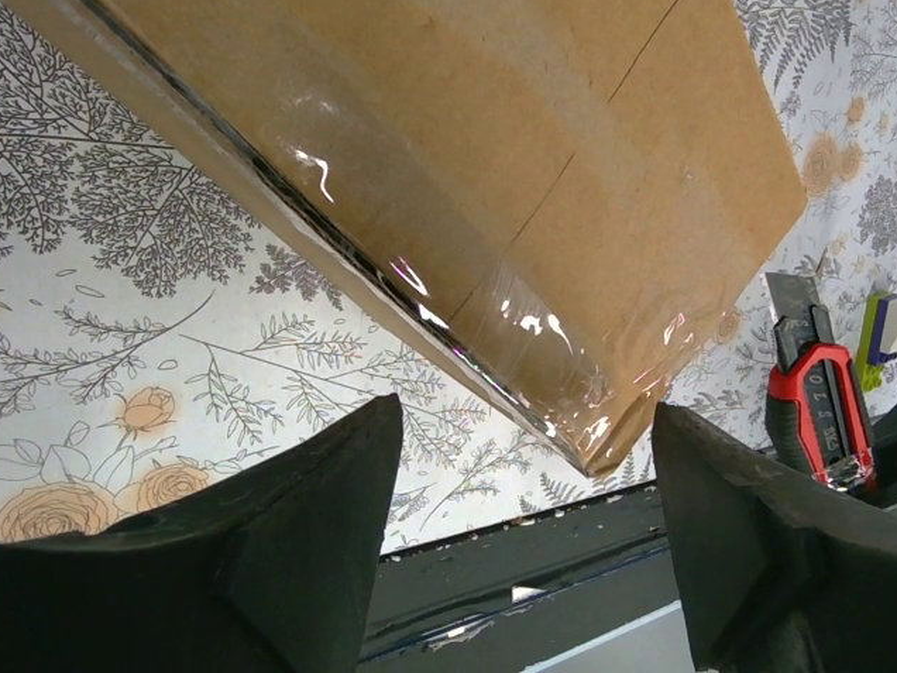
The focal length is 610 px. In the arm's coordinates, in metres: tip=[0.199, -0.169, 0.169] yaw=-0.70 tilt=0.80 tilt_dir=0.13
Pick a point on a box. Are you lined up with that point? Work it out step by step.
Box: pixel (509, 154)
Spot straight below the gripper: (524, 415)
Offset right in the picture ≈ -0.004 m
Offset up in the picture ≈ 0.062 m
Picture right, in the arm's axes = (cos(yaw), sin(yaw)) = (cos(-0.70), sin(-0.70)) = (0.765, -0.644)
Picture up, in the arm's axes = (-sin(yaw), cos(yaw)) = (0.644, 0.765)
Move = offset right × picture right + offset up × picture up = -0.004 × (0.765, -0.644) + 0.062 × (0.644, 0.765) = (0.037, 0.050) m
Target = tip + move = (0.199, -0.169) + (0.037, 0.050) = (0.236, -0.119) m
Distance to move = √(0.037² + 0.050²) = 0.062 m
Lined up (within 0.02 m)? 0.062 ≥ 0.02, so no
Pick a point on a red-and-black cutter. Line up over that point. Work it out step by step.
Red-and-black cutter: pixel (817, 418)
Spot straight below the gripper: (524, 415)
Offset right in the picture ≈ 0.109 m
Offset up in the picture ≈ -0.023 m
Picture right, in the arm's axes = (cos(yaw), sin(yaw)) = (cos(-0.70), sin(-0.70)) = (0.765, -0.644)
Picture up, in the arm's axes = (-sin(yaw), cos(yaw)) = (0.644, 0.765)
Move = offset right × picture right + offset up × picture up = 0.109 × (0.765, -0.644) + (-0.023) × (0.644, 0.765) = (0.069, -0.088) m
Target = tip + move = (0.199, -0.169) + (0.069, -0.088) = (0.268, -0.257) m
Distance to move = √(0.069² + (-0.088)²) = 0.112 m
Lined up to begin with (within 0.02 m)? 0.112 ≥ 0.02, so no
